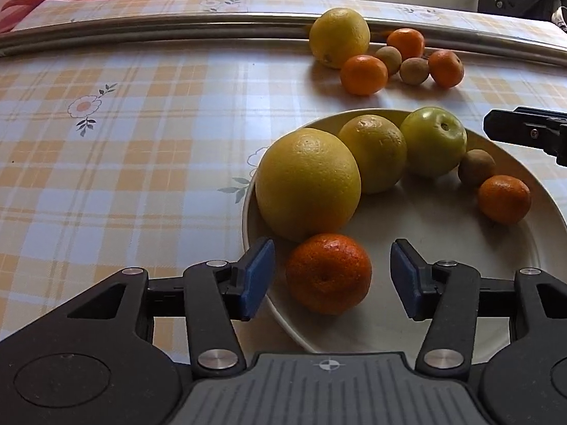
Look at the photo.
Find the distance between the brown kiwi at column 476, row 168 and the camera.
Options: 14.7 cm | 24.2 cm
24.2 cm
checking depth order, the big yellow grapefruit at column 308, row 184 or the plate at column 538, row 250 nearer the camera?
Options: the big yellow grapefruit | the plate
the big yellow grapefruit
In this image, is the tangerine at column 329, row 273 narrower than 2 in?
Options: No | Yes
Yes
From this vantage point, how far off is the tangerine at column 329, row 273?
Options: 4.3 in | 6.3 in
6.3 in
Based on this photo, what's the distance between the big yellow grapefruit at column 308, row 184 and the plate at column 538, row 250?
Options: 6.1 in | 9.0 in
6.1 in
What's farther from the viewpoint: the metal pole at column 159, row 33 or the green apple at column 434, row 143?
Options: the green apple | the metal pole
the metal pole
